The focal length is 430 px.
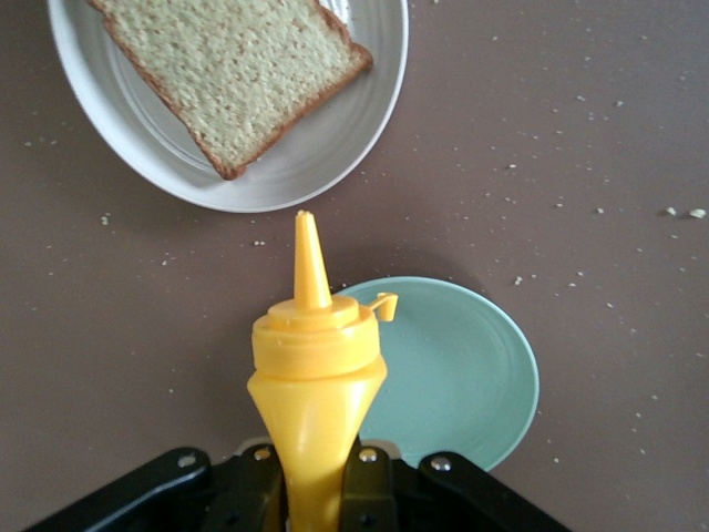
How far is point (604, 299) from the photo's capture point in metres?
0.311

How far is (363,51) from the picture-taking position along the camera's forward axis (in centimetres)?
23.8

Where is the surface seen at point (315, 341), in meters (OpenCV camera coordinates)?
(-0.011, 0.019, 0.112)

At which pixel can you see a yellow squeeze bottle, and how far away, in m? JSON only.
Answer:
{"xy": [312, 366], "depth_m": 0.112}

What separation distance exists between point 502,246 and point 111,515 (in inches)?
10.53

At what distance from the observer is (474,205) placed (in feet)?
0.950

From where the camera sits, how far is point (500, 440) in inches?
13.34

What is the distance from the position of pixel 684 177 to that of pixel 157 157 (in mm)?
340

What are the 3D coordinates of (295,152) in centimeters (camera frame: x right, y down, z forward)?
(-4.0, -7.5, 27.8)

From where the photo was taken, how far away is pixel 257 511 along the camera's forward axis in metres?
0.090

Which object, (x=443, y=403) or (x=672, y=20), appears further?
(x=443, y=403)

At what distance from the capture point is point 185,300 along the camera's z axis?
1.081 ft

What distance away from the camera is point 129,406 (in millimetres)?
372

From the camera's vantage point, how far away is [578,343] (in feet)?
1.069

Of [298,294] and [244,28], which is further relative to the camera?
[244,28]

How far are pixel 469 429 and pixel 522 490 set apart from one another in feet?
0.317

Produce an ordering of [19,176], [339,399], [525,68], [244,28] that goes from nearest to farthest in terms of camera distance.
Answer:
[339,399]
[244,28]
[525,68]
[19,176]

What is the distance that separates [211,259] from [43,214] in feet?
0.409
